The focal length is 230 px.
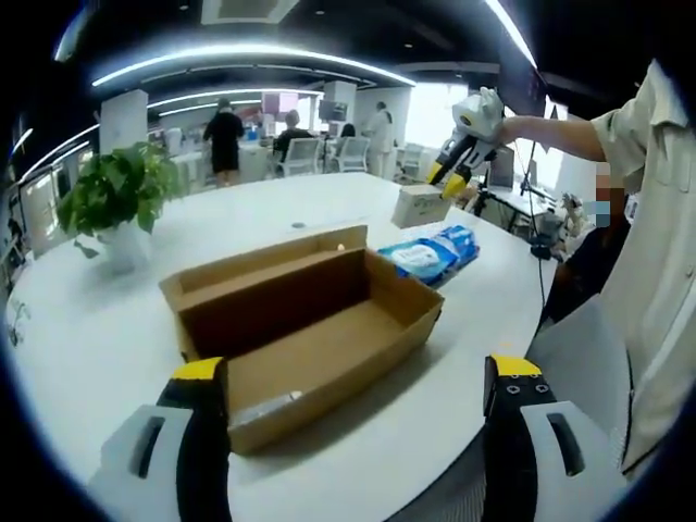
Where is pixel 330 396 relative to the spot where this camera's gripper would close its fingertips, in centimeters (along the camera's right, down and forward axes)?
(-2.3, 7.9, 6.4)

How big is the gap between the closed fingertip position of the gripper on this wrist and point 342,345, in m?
0.189

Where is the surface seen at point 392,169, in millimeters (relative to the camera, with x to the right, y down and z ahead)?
(660, -1697, 4068)

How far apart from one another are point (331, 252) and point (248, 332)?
22.8cm

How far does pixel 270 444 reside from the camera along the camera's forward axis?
0.554ft

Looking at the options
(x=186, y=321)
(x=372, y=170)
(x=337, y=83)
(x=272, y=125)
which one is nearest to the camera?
(x=186, y=321)

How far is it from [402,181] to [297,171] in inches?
109.02

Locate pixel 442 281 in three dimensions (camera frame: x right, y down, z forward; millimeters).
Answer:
(178, 46, 458)

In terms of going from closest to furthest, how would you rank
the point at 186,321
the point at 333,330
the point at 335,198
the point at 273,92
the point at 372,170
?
1. the point at 186,321
2. the point at 333,330
3. the point at 335,198
4. the point at 273,92
5. the point at 372,170

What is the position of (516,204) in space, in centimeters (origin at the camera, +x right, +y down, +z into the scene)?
(67.1, -22.9, 78.3)

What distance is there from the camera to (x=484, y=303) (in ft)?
1.324

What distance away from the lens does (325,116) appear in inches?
126.65

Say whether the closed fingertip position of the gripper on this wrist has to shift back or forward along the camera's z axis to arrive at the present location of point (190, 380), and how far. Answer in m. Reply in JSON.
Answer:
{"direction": "back", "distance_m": 0.058}

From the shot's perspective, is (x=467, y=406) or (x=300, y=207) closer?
(x=467, y=406)

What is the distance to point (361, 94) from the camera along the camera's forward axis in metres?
5.504

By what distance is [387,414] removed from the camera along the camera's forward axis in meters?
0.219

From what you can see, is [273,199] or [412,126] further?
[412,126]

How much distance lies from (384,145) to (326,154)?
3.086ft

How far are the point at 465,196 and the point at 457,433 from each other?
2667mm

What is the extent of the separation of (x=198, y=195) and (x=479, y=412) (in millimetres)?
1154

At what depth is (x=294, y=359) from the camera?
271 millimetres

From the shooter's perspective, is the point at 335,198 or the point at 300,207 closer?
the point at 300,207

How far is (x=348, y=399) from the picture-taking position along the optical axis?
230mm

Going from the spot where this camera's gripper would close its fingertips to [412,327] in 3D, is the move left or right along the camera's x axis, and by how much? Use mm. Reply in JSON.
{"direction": "right", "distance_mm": 62}

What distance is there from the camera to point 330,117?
10.766 feet

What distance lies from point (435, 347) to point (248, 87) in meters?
6.588

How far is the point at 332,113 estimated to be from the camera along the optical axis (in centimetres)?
326.5
